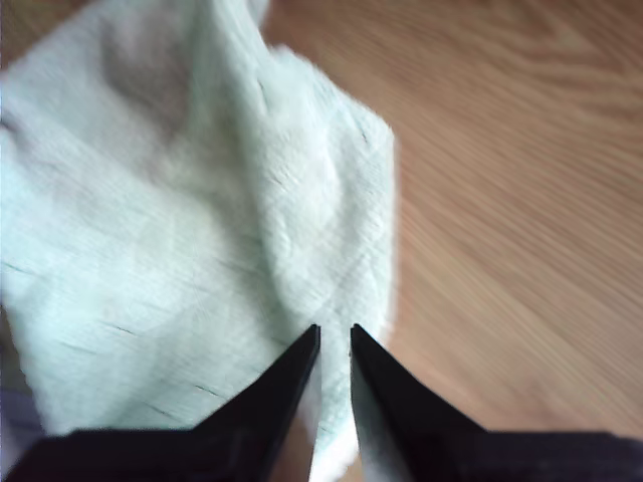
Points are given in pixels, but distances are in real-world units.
<question>need distance point (430, 148) to point (132, 181)</question>
<answer>around 5 inches</answer>
<question>need distance point (75, 84) to the towel @ (191, 220)</question>
<answer>around 5 inches</answer>
<question>need distance point (279, 295) to point (503, 78)</question>
<answer>around 6 inches</answer>
<question>need distance point (345, 146) to point (208, 214)</question>
<answer>around 3 inches</answer>
